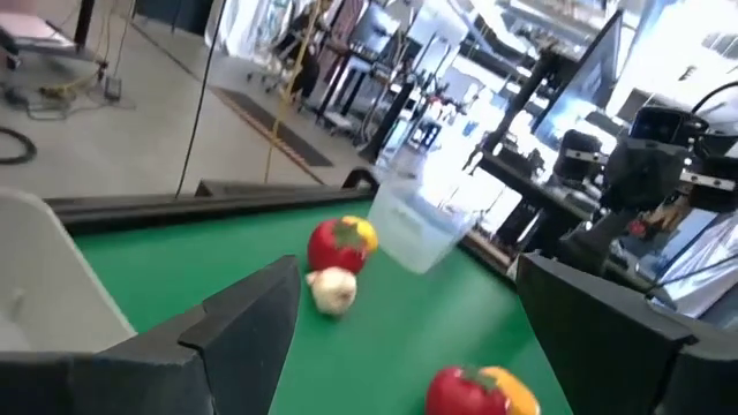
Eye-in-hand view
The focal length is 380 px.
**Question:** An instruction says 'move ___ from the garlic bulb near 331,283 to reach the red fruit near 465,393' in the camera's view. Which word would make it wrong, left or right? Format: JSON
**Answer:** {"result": "left"}

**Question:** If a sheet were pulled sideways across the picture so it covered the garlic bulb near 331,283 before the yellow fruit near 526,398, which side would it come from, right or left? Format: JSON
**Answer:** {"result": "left"}

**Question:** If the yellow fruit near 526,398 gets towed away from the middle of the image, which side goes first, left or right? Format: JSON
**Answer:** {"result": "right"}

